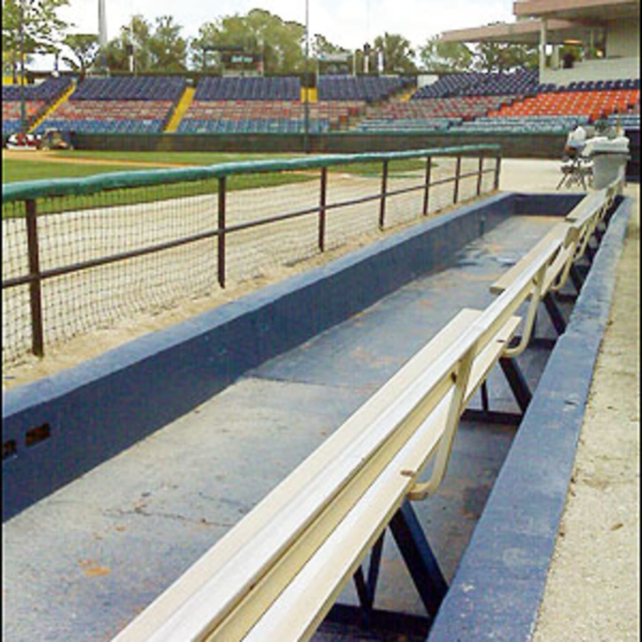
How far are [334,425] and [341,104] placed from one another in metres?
41.3

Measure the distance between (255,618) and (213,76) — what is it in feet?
172

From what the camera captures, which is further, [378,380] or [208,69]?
[208,69]

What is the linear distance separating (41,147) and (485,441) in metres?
25.8

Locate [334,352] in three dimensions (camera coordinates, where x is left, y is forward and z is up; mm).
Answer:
(-83, 5574, -190)

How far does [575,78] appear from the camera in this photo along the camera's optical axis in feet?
130

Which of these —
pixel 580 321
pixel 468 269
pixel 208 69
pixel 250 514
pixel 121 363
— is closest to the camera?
pixel 250 514

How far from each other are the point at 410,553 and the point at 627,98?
34.0 meters

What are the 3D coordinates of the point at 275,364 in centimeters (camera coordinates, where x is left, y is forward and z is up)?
(26, 520, -25)

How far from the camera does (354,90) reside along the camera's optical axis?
4606 cm

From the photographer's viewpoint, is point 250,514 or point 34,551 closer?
point 250,514

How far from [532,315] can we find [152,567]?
6.82 ft

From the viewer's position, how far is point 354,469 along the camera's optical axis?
1.59 meters

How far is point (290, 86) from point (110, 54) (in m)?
47.2

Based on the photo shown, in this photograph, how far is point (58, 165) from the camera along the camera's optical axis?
24859 mm

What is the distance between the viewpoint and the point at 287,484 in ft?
6.58

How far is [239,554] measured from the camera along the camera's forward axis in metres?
1.25

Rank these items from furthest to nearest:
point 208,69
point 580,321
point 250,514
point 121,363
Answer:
point 208,69 > point 580,321 > point 121,363 > point 250,514

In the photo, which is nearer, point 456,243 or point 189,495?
point 189,495

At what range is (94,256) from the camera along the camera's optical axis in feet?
25.5

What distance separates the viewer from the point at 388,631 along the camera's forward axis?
2594 millimetres

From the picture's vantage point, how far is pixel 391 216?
11.0 m

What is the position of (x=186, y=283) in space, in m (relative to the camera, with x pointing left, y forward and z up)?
(0.98, 6.70, 0.27)
